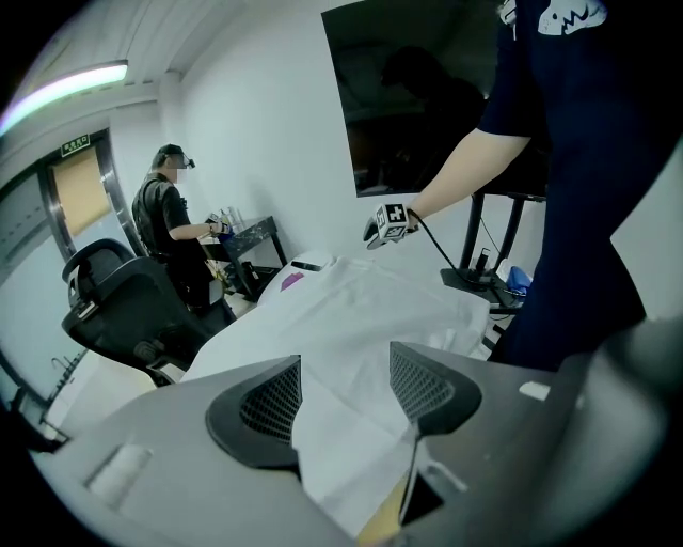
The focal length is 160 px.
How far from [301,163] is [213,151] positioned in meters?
1.035

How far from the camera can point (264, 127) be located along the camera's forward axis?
2.803 ft

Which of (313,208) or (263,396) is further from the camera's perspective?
(313,208)

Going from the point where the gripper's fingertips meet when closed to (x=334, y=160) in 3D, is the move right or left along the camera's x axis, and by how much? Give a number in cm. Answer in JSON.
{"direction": "left", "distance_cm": 6.5}

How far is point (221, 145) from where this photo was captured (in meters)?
1.017

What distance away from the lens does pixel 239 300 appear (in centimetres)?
167.4

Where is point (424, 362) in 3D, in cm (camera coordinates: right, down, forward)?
(4.4, 5.2, 7.6)

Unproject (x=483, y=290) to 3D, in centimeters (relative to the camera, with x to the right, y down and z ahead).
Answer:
(58.3, 9.0, 54.5)

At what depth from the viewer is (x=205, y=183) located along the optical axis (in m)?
1.311

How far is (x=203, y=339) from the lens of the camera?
1.671ft

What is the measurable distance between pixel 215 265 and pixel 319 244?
1.302m

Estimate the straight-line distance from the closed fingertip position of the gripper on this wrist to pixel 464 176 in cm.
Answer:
40.6

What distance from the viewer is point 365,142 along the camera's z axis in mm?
424

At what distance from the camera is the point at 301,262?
3.933ft

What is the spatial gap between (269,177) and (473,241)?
1375mm

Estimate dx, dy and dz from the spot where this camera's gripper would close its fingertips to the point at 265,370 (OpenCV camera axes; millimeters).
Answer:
(-52, 3, -34)

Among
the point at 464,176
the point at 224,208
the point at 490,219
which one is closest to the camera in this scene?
the point at 464,176

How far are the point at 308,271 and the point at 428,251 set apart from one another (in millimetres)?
823

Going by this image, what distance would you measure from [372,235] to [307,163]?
2.504 ft

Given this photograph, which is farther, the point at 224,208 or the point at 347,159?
the point at 224,208

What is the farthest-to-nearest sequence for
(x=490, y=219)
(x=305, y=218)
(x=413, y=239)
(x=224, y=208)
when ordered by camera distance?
(x=224, y=208) > (x=305, y=218) > (x=413, y=239) > (x=490, y=219)

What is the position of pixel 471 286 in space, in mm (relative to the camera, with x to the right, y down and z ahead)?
(542, 78, 581)

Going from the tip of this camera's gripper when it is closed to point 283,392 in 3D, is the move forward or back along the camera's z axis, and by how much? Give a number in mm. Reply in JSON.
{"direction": "back", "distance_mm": 30}

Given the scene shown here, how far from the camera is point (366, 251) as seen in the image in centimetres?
117.0

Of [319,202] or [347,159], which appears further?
[319,202]

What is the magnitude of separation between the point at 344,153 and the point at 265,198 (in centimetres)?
75.6

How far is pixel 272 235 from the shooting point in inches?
52.78
